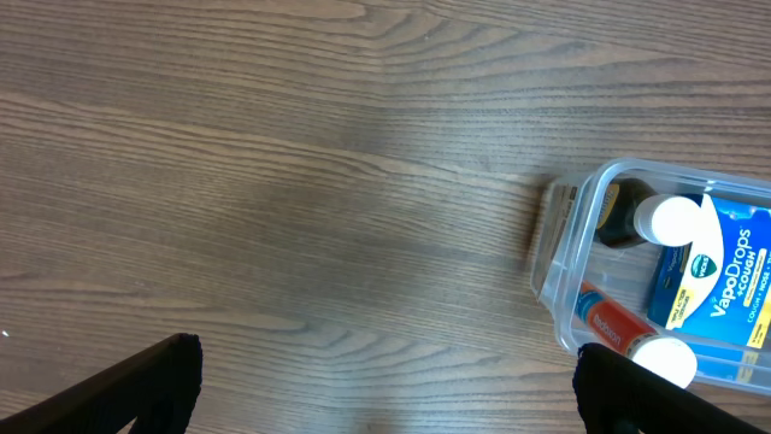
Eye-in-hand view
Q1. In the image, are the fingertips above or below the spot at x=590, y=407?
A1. above

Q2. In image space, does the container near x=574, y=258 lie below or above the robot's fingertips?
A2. above

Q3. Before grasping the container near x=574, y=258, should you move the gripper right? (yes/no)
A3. yes

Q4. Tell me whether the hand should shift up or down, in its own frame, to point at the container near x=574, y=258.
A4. down

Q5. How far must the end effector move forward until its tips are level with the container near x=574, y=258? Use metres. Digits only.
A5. 0.14

